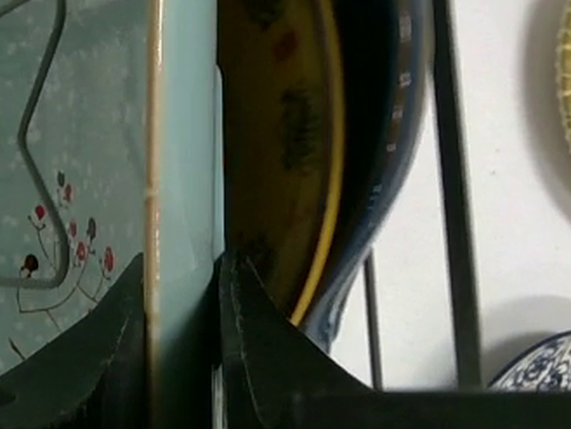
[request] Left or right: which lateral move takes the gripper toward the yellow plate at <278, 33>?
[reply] right
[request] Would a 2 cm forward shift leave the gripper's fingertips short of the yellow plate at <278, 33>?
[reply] yes
